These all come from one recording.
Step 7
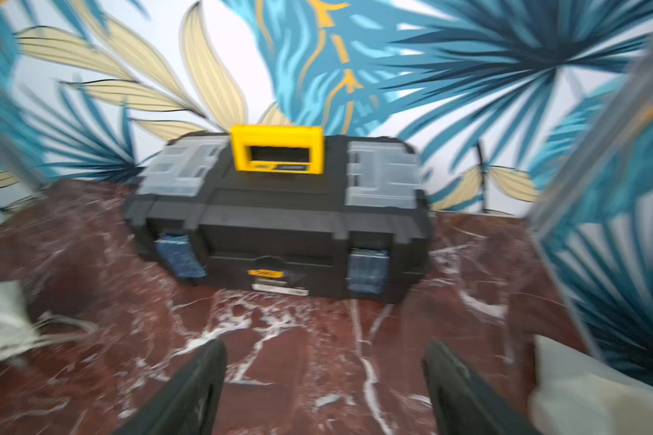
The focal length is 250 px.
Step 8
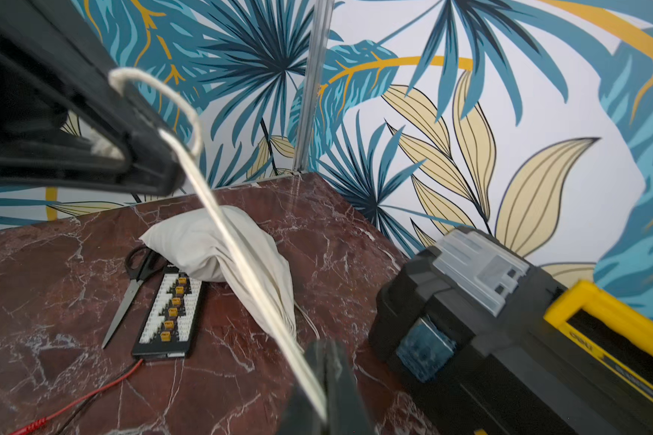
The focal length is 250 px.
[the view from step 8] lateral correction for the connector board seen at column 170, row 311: Left 22.3cm
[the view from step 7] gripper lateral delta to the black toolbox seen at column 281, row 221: Left 5.2cm
